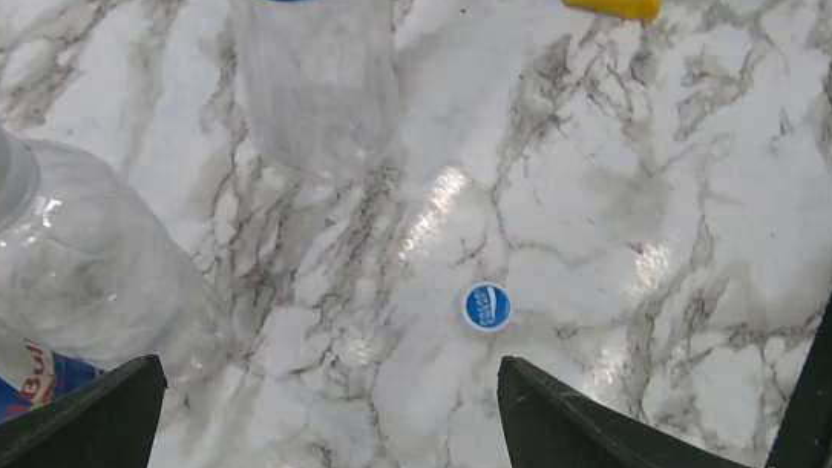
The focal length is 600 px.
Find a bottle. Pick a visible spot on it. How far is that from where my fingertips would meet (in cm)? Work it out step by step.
Where the fingertips would meet: pixel (327, 371), depth: about 14.9 cm
Bottle: pixel (51, 243), depth: about 17.4 cm
Ahead = object depth - fingertip depth = 17.4 - 14.9 = 2.5 cm
Right of the fingertips: about -8.2 cm
Down from the fingertips: about -3.4 cm
Total distance = sqrt(ahead^2 + right^2 + down^2) = sqrt(2.5^2 + (-8.2)^2 + (-3.4)^2) = 9.2 cm
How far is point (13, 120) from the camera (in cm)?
38.8
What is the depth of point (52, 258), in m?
0.177
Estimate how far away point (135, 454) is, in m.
0.134
